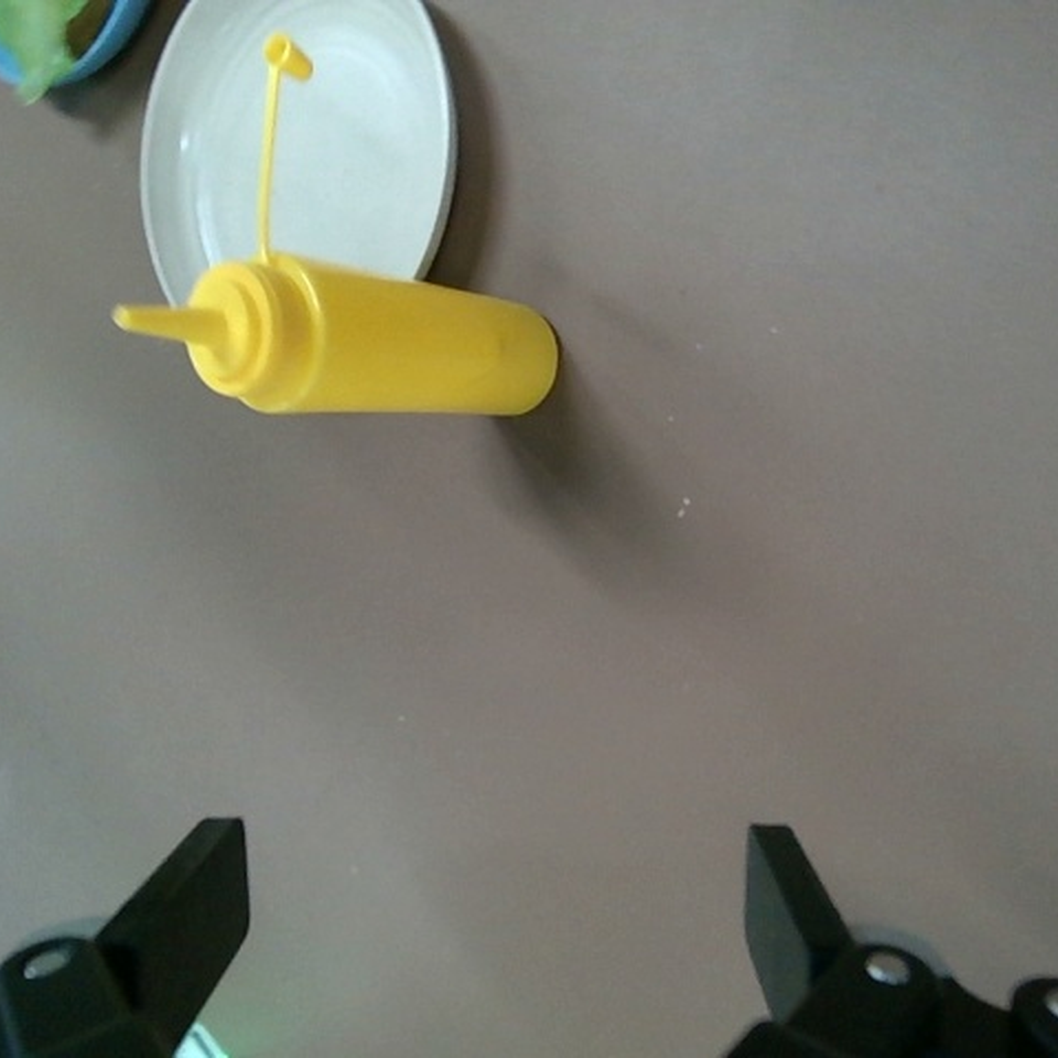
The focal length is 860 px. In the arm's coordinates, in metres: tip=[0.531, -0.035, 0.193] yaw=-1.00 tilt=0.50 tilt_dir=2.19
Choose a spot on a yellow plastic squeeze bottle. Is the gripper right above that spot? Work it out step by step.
Yellow plastic squeeze bottle: pixel (287, 331)
Going straight down, the gripper lands at: (761, 625)
Gap right in the picture ≈ -0.100 m
Gap up in the picture ≈ 0.106 m
Picture right, in the arm's axes = (cos(yaw), sin(yaw)) = (cos(-1.00), sin(-1.00)) = (0.540, -0.841)
Picture up, in the arm's axes = (-sin(yaw), cos(yaw)) = (0.841, 0.540)
Move = gap right × picture right + gap up × picture up = -0.100 × (0.540, -0.841) + 0.106 × (0.841, 0.540) = (0.035, 0.141) m
Goal = tip + move = (0.531, -0.035) + (0.035, 0.141) = (0.566, 0.106) m
Length of the move = √(0.035² + 0.141²) = 0.145 m
Lined up (within 0.02 m)? 0.145 ≥ 0.02, so no
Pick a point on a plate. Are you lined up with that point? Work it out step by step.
Plate: pixel (366, 131)
Going straight down, the gripper lands at: (761, 625)
Gap right in the picture ≈ -0.189 m
Gap up in the picture ≈ 0.211 m
Picture right, in the arm's axes = (cos(yaw), sin(yaw)) = (cos(-1.00), sin(-1.00)) = (0.540, -0.841)
Picture up, in the arm's axes = (-sin(yaw), cos(yaw)) = (0.841, 0.540)
Move = gap right × picture right + gap up × picture up = -0.189 × (0.540, -0.841) + 0.211 × (0.841, 0.540) = (0.075, 0.273) m
Goal = tip + move = (0.531, -0.035) + (0.075, 0.273) = (0.606, 0.238) m
Length of the move = √(0.075² + 0.273²) = 0.283 m
Lined up (within 0.02 m)? 0.283 ≥ 0.02, so no
